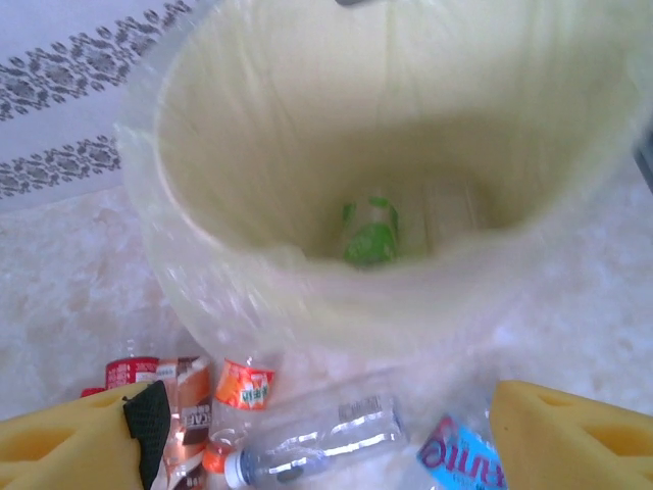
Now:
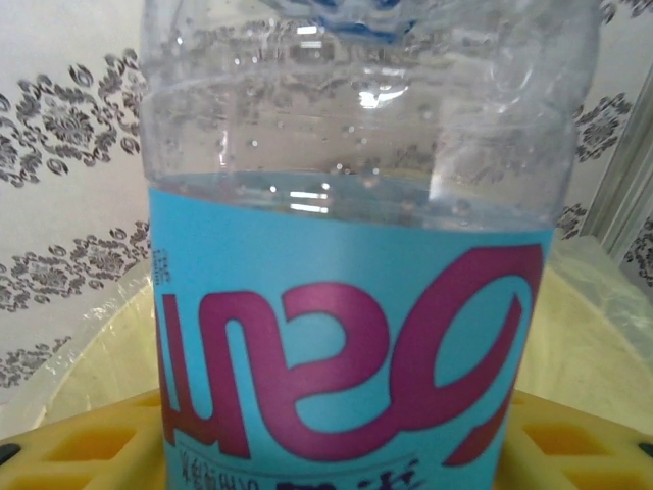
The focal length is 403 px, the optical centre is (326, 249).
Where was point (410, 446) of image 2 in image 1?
out of view
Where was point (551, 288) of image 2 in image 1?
out of view
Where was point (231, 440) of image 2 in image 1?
moved
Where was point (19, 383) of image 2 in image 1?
[121, 166]
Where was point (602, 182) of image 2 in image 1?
out of view
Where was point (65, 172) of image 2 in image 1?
out of view
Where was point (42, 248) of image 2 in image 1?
[139, 13]
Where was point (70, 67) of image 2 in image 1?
out of view
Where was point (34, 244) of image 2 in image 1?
[133, 7]
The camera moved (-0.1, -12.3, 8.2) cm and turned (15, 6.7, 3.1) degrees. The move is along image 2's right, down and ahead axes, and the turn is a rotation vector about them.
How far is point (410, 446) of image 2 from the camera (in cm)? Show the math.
Same point in image 1: out of view, so can't triangulate
Estimated depth ≈ 5.2 cm
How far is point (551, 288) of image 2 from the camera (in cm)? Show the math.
Same point in image 1: out of view, so can't triangulate
Estimated depth ≈ 18.2 cm
